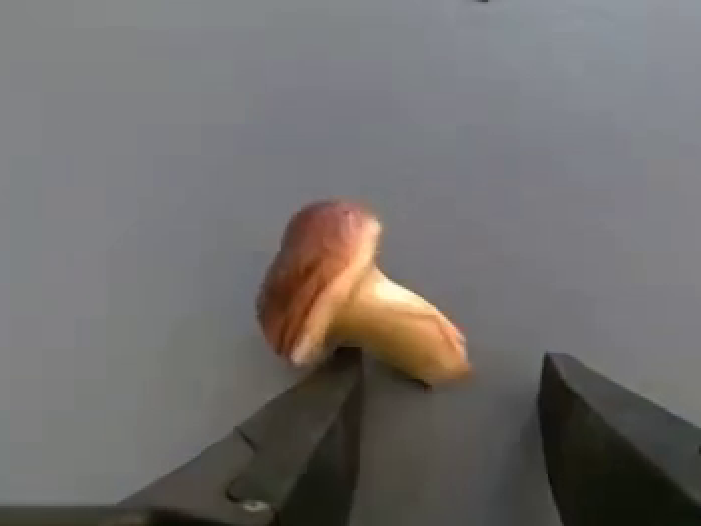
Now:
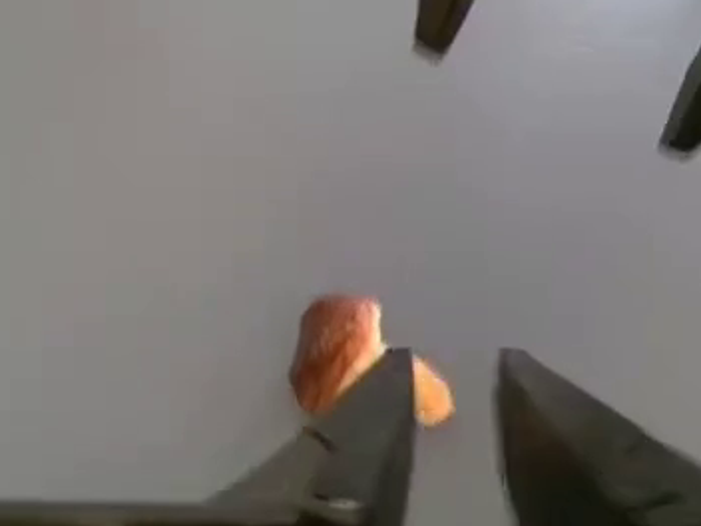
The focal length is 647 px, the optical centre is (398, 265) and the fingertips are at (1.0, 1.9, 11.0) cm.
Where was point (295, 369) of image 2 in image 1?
[261, 298]
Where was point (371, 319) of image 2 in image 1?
[361, 235]
